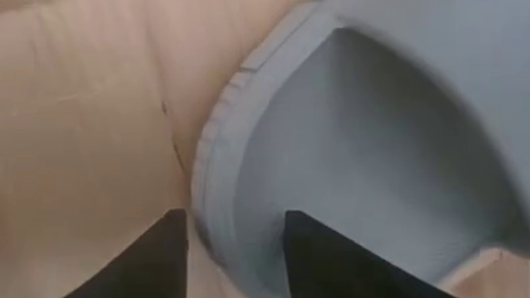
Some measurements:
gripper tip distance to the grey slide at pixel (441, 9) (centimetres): 6.5
